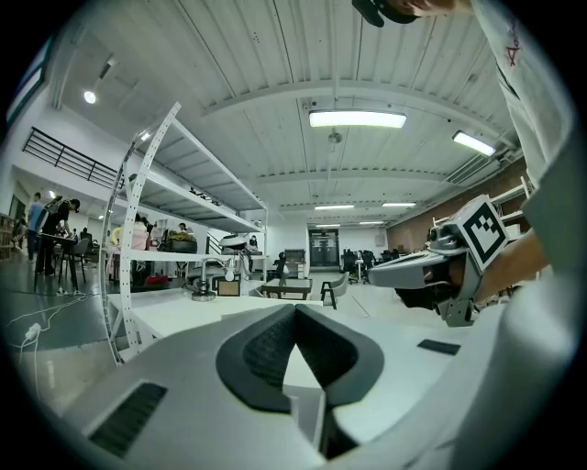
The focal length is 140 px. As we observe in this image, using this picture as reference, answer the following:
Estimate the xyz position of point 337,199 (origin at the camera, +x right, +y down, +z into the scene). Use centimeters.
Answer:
(154.8, -108.1, 439.2)

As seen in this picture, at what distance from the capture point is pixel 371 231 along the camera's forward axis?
15.418 ft

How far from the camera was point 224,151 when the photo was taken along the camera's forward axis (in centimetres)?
219.0

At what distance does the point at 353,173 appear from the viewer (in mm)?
2769

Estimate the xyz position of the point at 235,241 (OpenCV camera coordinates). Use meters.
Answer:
(-0.634, 0.110, 1.500)

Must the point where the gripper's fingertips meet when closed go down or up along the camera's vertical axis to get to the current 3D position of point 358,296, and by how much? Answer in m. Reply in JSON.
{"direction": "down", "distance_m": 1.467}

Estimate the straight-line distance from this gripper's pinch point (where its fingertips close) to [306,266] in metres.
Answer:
4.67

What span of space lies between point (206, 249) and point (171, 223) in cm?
148.6

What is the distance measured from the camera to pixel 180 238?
41.29 inches

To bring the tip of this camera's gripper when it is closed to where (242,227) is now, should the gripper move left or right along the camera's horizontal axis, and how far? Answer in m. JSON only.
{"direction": "left", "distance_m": 0.672}

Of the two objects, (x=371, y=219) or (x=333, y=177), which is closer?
(x=333, y=177)

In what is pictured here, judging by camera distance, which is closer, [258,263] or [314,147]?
[314,147]

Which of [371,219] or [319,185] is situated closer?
[319,185]

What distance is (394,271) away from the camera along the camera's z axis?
140 millimetres

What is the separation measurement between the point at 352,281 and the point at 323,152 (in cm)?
408.1

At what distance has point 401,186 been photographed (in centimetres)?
325.5

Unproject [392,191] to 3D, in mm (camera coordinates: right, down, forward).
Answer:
(3072, -1245, 3586)

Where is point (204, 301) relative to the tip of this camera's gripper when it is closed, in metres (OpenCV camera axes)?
(-0.503, 0.346, 0.560)

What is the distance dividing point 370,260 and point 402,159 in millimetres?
3143

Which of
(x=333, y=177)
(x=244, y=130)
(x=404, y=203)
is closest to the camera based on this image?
(x=244, y=130)

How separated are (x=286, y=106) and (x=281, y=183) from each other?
177.4 centimetres

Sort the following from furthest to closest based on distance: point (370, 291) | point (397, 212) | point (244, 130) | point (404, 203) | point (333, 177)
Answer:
point (397, 212), point (404, 203), point (370, 291), point (333, 177), point (244, 130)

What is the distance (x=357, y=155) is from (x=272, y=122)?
1.70m

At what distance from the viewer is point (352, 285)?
12.851 feet

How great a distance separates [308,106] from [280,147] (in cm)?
92.1

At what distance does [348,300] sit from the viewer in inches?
105.95

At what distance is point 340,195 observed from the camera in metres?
4.12
